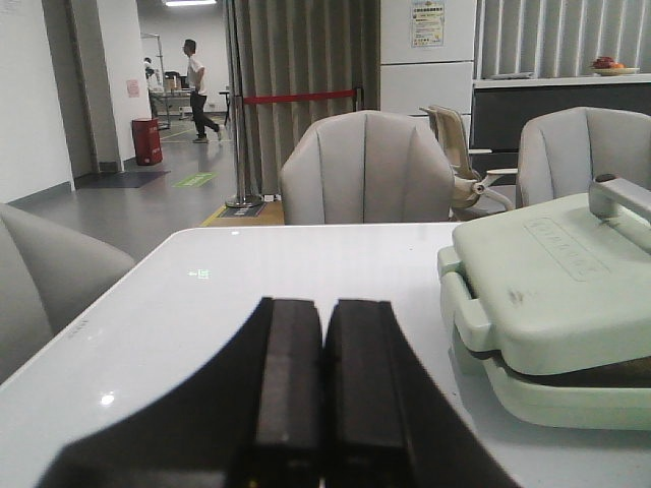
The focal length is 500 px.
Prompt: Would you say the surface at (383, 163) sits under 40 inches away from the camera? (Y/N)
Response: N

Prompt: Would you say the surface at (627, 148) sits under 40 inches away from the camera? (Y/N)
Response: N

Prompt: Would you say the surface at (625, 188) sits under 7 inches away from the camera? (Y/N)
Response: N

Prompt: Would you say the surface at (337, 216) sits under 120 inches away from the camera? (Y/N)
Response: Y

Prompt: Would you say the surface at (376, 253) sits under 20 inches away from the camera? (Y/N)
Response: N

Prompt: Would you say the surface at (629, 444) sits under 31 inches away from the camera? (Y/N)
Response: Y

